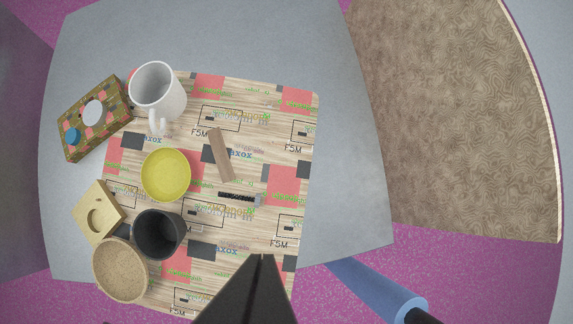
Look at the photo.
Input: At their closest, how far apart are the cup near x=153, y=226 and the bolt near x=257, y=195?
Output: Roughly 7 centimetres.
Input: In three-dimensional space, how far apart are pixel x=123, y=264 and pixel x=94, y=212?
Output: Roughly 11 centimetres.
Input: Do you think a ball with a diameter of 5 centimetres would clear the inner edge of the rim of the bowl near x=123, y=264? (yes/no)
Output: Yes.
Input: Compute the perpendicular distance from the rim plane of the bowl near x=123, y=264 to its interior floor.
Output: Roughly 4 centimetres.
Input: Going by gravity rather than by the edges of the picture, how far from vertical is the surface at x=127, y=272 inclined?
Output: Roughly 90 degrees.
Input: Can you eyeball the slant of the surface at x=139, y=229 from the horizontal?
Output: Roughly 82 degrees.
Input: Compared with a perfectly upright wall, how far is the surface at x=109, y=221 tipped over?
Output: Roughly 90 degrees.
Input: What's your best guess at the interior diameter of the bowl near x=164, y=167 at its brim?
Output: Roughly 9 centimetres.
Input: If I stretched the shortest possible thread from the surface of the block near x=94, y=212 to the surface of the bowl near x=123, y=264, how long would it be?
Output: Roughly 1 centimetre.
